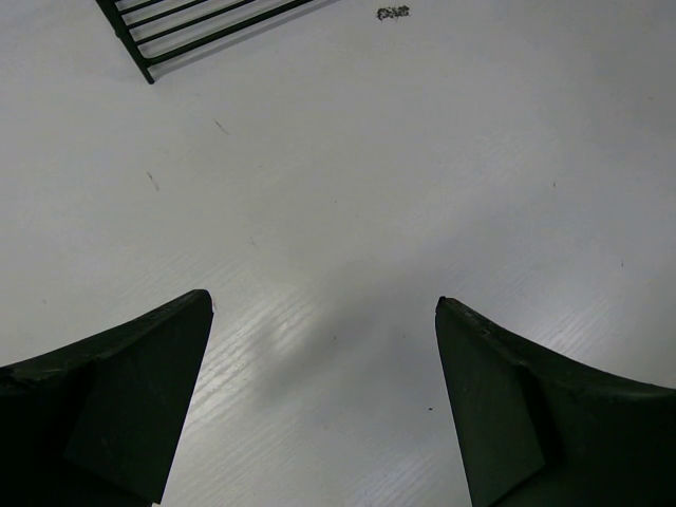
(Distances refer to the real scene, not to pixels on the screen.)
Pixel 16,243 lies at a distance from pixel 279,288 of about 0.19 m.
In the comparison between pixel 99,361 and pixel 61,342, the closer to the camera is pixel 99,361.
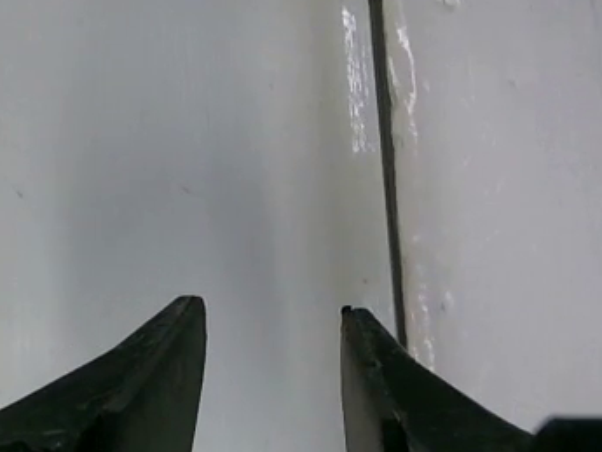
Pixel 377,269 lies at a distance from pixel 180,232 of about 0.11 m.
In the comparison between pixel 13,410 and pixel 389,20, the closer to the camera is pixel 13,410.
